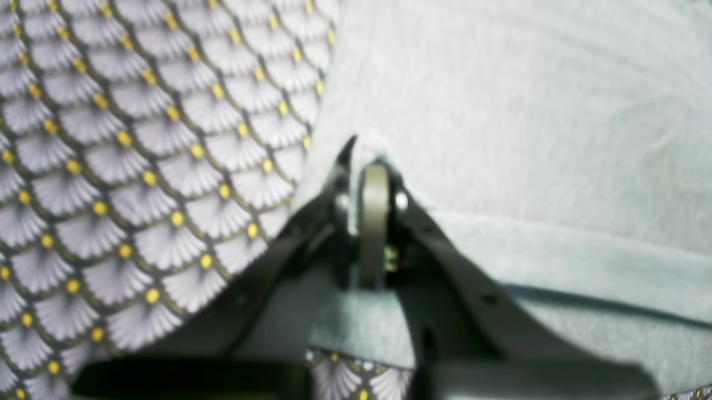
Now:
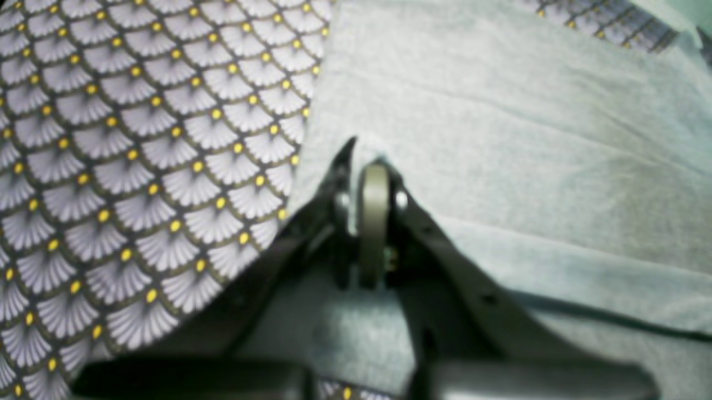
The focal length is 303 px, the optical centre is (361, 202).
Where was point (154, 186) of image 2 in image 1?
[150, 174]
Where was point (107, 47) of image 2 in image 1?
[97, 19]
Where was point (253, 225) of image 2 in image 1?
[262, 215]
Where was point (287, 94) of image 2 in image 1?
[299, 67]
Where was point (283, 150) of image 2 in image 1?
[294, 131]
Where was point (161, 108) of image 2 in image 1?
[155, 84]
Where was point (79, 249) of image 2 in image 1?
[75, 245]
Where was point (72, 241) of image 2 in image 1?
[66, 236]
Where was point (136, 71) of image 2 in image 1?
[127, 43]
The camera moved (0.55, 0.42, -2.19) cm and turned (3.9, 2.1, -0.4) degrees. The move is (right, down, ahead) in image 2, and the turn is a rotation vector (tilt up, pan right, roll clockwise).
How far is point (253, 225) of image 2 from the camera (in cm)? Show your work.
In image 1: (262, 215)
Lens distortion: small
Corrected for the turn = (262, 215) rotated by (-3.9, -2.1, 0.4) degrees = (249, 235)
Parallax in y = 235 - 225 = 10 px
Pixels from centre = 235 - 202 = 33 px
Depth = (focal length · move down - pixels from centre · move ahead) / parallax = (303 · 0.42 - 33 · (-2.19)) / 10 = (127.26 - (-72.27)) / 10 = 199.53 / 10 = 20.0 cm
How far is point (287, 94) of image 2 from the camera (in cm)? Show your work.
In image 1: (299, 67)
Lens distortion: small
Corrected for the turn = (299, 67) rotated by (-3.9, -2.1, 0.4) degrees = (290, 90)
Parallax in y = 90 - 94 = -4 px, too small to triangulate
Estimated depth ≈ 22.4 cm
